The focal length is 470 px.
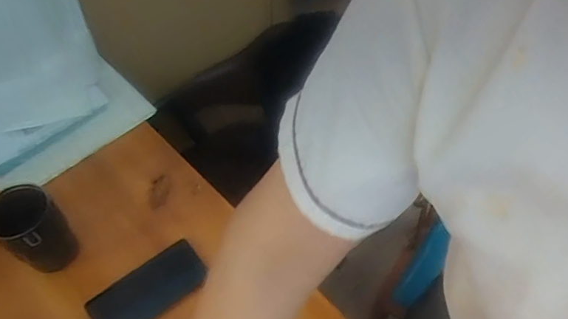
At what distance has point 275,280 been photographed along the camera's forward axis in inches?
15.07

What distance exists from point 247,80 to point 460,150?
3.207 ft

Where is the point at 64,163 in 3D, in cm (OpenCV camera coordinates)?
(-38.5, 0.6, 86.0)

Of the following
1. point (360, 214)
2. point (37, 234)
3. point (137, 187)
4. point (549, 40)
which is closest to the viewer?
point (549, 40)

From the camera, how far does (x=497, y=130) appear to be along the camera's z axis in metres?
0.204

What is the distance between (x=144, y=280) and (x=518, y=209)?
0.618 metres

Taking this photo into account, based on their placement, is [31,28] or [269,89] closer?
[31,28]

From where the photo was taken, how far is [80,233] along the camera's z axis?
29.17 inches

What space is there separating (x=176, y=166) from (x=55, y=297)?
0.263m

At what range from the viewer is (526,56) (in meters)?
0.186

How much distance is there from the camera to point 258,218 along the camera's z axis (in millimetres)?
385

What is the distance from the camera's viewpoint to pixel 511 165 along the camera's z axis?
0.209 m

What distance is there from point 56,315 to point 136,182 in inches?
8.90

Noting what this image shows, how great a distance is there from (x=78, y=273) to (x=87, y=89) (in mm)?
337

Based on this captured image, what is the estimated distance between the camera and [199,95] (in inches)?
45.15

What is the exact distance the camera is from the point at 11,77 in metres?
0.786

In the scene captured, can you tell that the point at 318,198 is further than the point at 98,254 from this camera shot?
No

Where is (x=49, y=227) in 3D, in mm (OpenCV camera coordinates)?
(-324, 93, 684)

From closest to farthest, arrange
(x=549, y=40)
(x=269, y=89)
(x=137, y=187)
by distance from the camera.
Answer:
(x=549, y=40)
(x=137, y=187)
(x=269, y=89)

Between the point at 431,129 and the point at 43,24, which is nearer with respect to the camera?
the point at 431,129

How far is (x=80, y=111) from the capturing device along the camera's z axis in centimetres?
86.2

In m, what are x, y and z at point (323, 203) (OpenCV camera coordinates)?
(0.028, 0.030, 0.330)

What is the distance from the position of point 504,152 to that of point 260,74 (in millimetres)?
986
